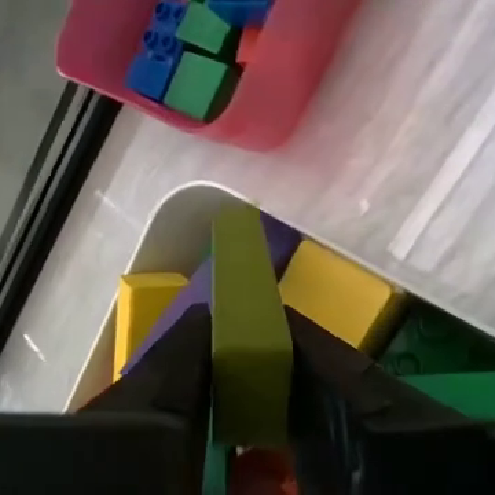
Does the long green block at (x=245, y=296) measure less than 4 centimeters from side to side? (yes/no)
Yes.
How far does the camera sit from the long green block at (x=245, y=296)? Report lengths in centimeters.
9.5
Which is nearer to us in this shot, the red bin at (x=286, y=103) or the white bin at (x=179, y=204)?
white bin
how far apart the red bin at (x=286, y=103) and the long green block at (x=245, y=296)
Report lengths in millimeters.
138
